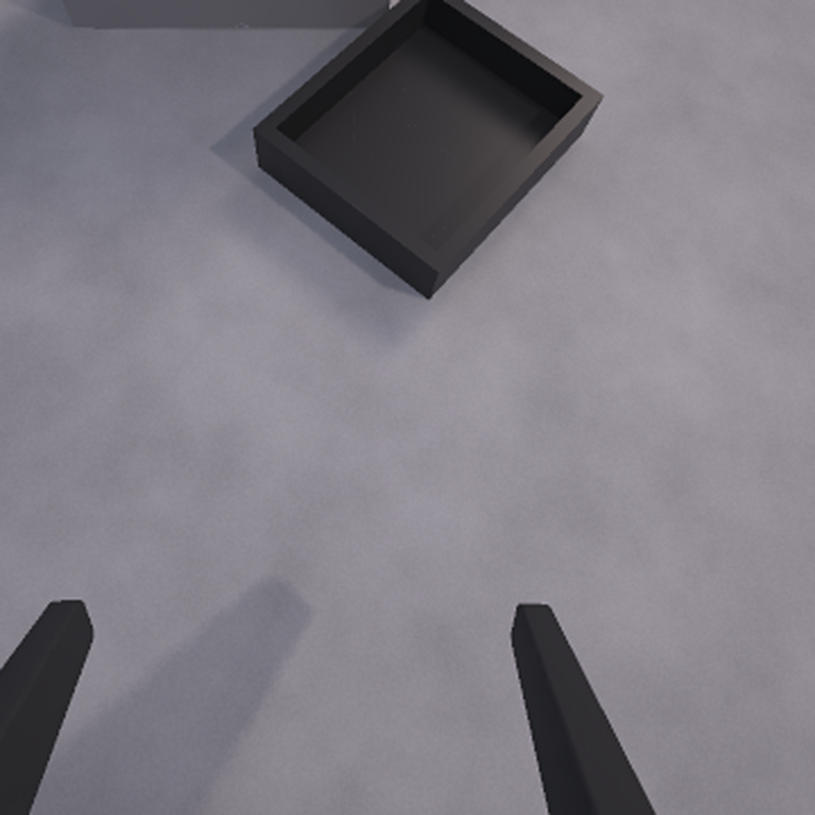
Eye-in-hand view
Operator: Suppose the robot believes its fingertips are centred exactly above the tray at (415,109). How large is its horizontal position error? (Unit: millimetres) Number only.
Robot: 159
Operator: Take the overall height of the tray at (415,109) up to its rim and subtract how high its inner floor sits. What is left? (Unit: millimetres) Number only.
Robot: 13
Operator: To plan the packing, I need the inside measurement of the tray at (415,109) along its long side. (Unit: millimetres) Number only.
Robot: 80
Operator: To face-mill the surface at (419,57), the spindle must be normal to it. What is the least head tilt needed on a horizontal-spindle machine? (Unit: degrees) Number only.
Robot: 90
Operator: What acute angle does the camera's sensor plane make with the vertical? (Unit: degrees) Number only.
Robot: 72
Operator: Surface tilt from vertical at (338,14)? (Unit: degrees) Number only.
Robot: 0
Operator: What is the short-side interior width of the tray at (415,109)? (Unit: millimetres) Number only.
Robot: 66
